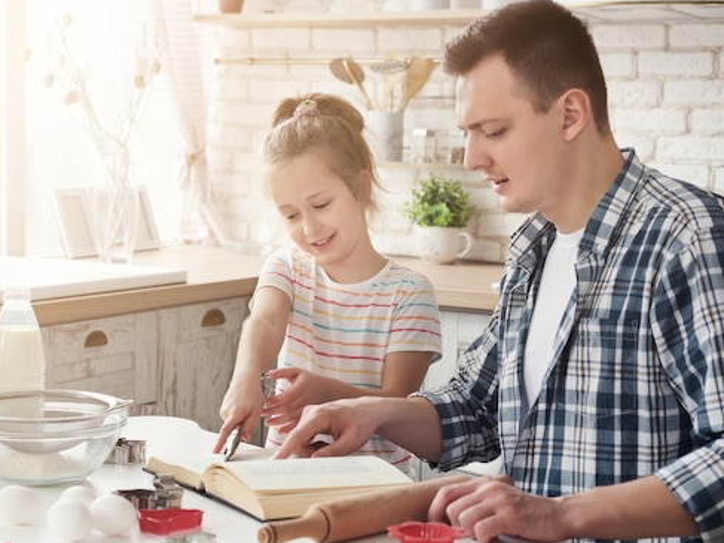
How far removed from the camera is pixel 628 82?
12.2 ft

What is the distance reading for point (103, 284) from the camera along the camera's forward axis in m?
3.11

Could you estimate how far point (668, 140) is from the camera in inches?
145

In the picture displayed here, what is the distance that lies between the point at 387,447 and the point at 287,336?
0.34 m

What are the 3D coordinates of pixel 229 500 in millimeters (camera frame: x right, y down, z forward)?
(-160, 277, 1543)

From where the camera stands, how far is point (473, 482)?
147cm

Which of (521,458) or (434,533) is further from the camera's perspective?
(521,458)

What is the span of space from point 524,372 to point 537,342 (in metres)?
0.05

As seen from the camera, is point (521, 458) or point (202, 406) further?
point (202, 406)

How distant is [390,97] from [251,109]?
580mm

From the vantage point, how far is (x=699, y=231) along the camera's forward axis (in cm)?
166

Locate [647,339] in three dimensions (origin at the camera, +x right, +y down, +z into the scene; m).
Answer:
(0.38, 0.09, 1.70)

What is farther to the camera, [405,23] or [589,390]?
[405,23]

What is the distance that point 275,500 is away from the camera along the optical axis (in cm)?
147

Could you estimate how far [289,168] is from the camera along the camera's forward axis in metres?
2.34

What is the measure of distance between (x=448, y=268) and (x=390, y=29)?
2.67ft

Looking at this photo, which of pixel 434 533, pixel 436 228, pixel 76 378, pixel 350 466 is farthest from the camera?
pixel 436 228

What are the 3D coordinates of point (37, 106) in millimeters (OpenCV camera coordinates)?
(-985, -501, 3876)

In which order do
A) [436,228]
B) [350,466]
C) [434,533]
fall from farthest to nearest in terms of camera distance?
[436,228]
[350,466]
[434,533]

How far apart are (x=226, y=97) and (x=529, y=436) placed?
9.11ft

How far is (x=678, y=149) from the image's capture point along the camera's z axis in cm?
366

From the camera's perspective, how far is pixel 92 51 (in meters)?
4.04

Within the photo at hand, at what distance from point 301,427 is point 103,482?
0.28 m
